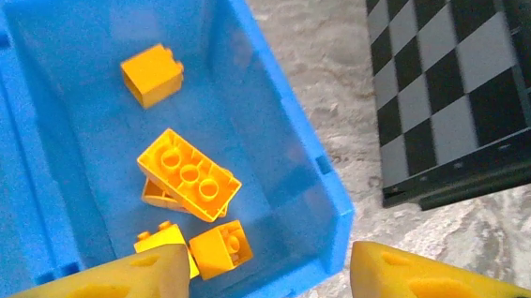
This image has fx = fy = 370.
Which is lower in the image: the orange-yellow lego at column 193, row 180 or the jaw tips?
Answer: the jaw tips
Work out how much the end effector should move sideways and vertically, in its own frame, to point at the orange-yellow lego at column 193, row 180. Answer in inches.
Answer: left by 1.9; down by 2.5
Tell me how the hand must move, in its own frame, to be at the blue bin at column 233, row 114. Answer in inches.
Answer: left by 1.2; down by 2.4; forward by 8.9
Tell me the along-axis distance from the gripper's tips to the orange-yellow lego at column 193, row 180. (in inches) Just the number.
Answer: 5.1
